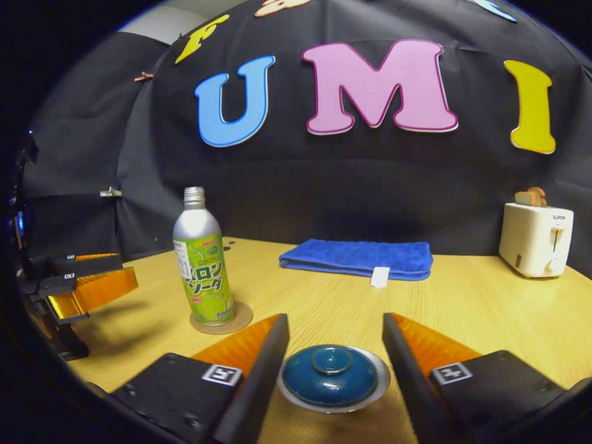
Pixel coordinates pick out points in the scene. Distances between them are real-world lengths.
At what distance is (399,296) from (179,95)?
3.450 feet

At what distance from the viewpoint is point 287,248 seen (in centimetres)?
68.0

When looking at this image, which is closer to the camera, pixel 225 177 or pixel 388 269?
pixel 388 269

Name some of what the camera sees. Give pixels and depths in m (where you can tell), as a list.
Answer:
- toaster (536,239)
- desk (498,315): 0.184 m
- lid (332,376): 0.099 m
- teacup (368,398)
- water bottle (203,263)
- towel (357,258): 0.483 m

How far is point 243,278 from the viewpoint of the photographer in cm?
45.4

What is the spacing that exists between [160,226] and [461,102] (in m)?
1.127

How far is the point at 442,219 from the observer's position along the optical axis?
0.472m

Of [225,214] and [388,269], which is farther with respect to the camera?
[225,214]

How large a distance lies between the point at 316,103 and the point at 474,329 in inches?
24.98

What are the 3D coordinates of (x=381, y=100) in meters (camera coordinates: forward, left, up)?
(0.426, -0.192, 0.339)

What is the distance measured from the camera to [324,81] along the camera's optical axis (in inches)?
18.32

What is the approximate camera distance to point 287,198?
65.6 centimetres

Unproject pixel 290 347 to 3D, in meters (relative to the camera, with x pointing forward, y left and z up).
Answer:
(0.218, 0.013, -0.165)

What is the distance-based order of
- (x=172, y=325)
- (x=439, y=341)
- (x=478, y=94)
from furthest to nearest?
(x=478, y=94)
(x=172, y=325)
(x=439, y=341)

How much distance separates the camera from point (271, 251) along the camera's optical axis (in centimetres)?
65.9

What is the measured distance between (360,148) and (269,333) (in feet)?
1.677

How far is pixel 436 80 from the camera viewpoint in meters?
0.337

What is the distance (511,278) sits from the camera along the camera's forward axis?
0.892 feet
